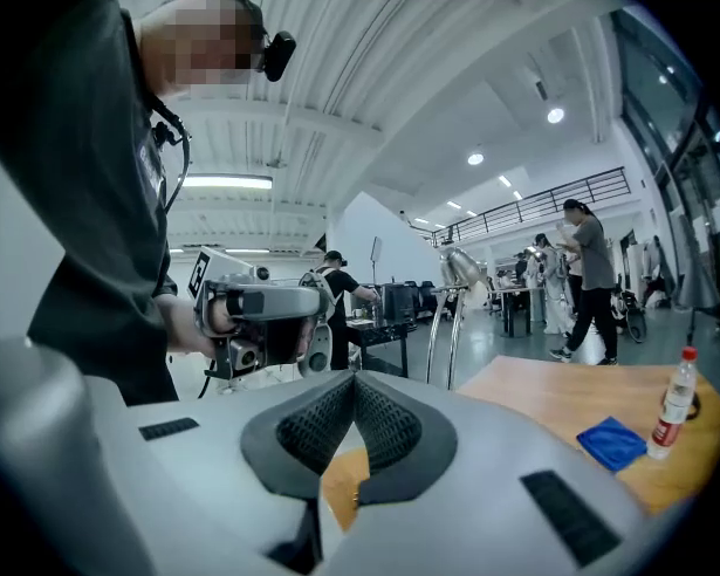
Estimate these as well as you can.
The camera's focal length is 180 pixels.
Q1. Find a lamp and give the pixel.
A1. [459, 274]

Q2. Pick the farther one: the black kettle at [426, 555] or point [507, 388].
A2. This image doesn't seem to have a black kettle in it.

